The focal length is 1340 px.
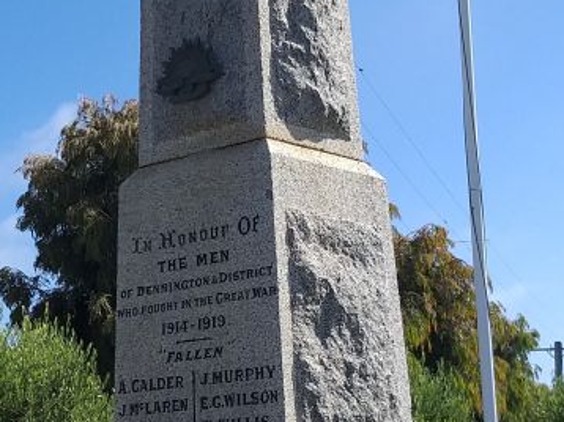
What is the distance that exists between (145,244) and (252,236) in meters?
0.57

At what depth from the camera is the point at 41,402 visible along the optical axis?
9147 millimetres

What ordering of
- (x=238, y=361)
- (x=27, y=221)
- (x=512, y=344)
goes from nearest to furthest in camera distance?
1. (x=238, y=361)
2. (x=27, y=221)
3. (x=512, y=344)

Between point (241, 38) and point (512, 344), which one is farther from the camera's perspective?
point (512, 344)

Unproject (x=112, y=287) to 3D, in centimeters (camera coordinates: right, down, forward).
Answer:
(-240, 108, 1889)

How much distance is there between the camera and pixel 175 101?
17.8ft

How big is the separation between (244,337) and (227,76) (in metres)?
1.07

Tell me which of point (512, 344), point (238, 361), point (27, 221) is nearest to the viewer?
point (238, 361)

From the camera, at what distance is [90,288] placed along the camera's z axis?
19.5 meters

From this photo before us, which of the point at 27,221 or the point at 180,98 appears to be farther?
the point at 27,221

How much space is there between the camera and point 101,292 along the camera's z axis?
19163 mm

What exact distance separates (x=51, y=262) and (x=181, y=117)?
1481 cm

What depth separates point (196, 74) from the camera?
5335mm

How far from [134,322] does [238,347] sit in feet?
1.87

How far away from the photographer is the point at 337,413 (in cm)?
499

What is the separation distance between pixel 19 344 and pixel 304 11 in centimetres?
487

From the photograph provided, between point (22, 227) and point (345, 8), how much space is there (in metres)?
15.1

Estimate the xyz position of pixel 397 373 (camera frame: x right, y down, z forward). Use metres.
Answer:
(0.47, 0.66, 5.41)

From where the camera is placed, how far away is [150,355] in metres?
5.19

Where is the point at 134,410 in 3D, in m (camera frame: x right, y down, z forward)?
(-0.58, 0.78, 5.24)

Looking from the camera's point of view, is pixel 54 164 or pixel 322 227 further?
pixel 54 164

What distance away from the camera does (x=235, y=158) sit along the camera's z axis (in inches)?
201

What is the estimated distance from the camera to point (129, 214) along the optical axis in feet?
17.8
